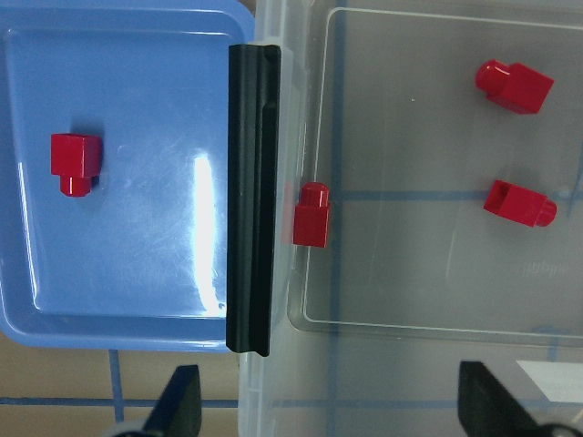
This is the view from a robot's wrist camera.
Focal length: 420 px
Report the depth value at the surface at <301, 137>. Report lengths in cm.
roughly 40.5 centimeters
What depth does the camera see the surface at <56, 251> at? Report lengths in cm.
roughly 43.3 centimeters
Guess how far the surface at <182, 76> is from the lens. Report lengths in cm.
roughly 39.5 centimeters
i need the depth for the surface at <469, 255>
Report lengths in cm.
roughly 43.0 centimeters
